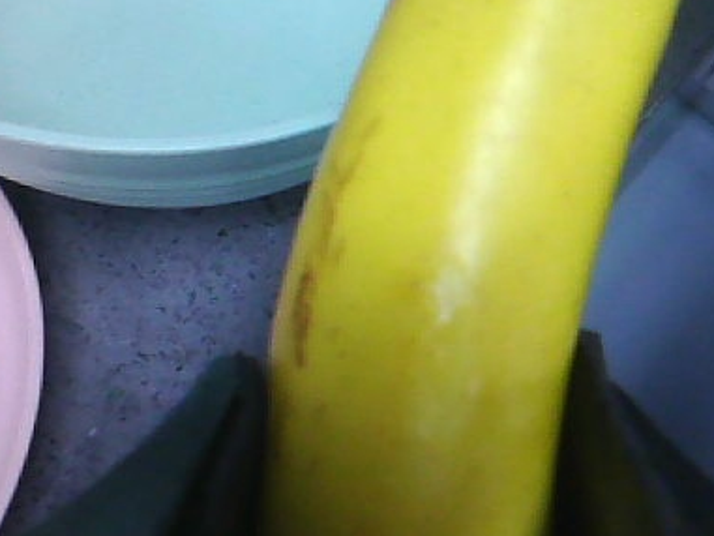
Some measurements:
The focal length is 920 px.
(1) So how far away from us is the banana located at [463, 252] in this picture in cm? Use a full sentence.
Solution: The range from the camera to the banana located at [463, 252] is 10.2 centimetres.
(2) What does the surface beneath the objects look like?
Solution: A dark grey, speckled surface
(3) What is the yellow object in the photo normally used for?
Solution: It is normally eaten as food, or used as a toy if it is a pretend one.
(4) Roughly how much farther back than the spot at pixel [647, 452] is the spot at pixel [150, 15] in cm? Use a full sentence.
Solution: Seen from the camera, the spot at pixel [150, 15] lies further off than the spot at pixel [647, 452] by about 19.9 centimetres.
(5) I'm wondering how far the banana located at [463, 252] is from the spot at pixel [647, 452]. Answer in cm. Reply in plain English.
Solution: Straight-line distance, the spot at pixel [647, 452] to the banana located at [463, 252]: 2.9 centimetres.
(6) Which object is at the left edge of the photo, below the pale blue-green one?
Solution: A pink object with a curved edge is below the pale blue-green one.
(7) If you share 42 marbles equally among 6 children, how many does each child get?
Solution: Each child gets 7 marbles.
